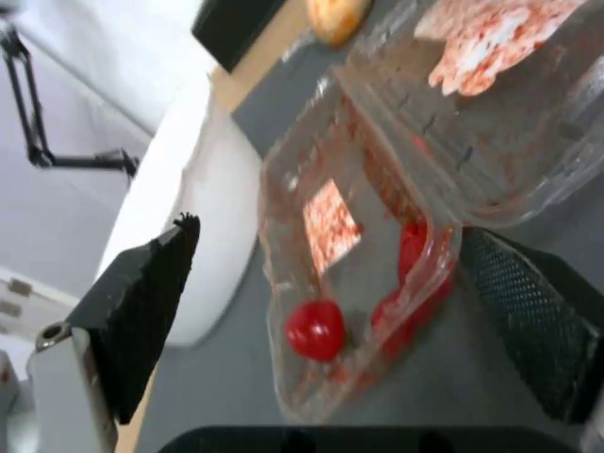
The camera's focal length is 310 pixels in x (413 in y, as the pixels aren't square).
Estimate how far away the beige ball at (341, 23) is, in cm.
32.8
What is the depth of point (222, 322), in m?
0.312
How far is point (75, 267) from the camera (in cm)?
103.7
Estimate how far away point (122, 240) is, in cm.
38.7
